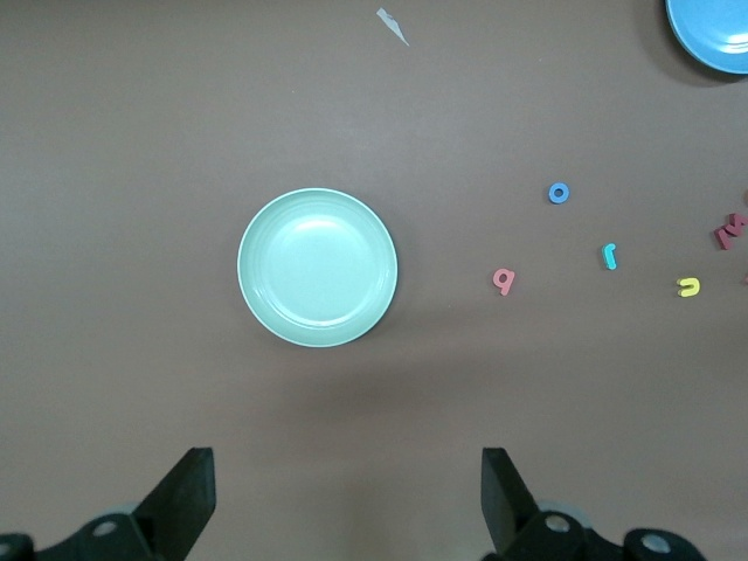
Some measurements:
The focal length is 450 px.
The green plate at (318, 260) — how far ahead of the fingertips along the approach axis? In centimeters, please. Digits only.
42.0
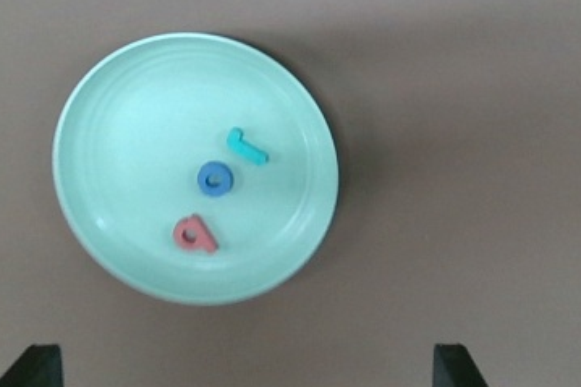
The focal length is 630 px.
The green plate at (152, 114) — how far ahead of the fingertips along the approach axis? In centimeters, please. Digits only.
28.3
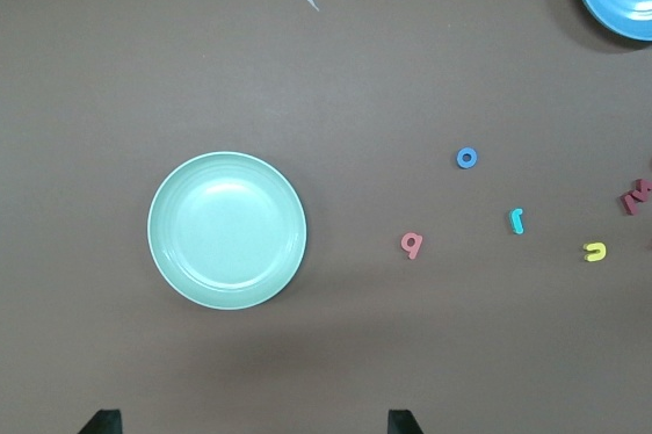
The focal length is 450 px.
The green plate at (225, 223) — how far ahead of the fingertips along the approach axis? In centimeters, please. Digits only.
42.1
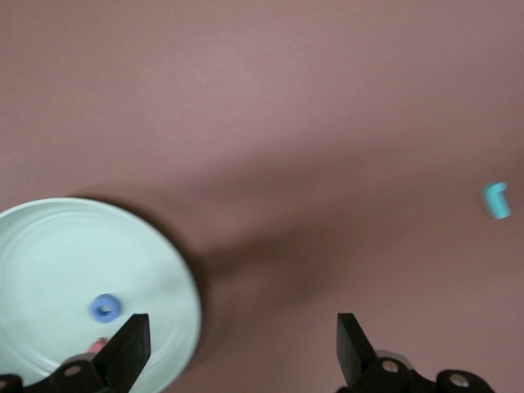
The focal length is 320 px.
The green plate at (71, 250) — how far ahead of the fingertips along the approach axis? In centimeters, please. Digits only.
10.7
